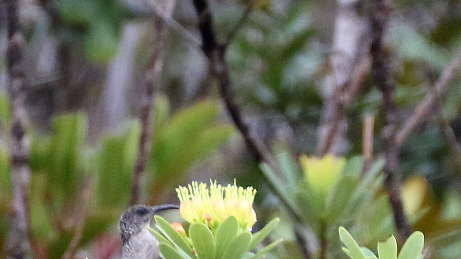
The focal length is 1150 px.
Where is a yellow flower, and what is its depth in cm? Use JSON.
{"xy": [217, 204], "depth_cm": 76.8}
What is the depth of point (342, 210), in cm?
101.9
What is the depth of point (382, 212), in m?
1.097
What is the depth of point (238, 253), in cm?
74.1
